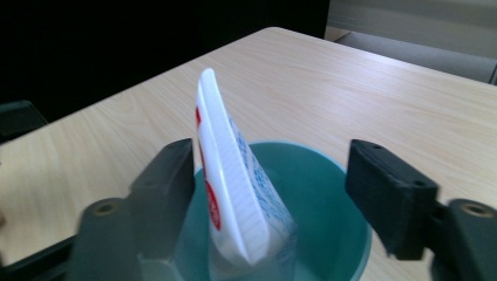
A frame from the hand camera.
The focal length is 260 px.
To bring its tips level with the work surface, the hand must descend 11.5 centimeters.
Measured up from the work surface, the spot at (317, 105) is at 0.0 centimeters.
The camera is 19.7 centimeters above the work surface.
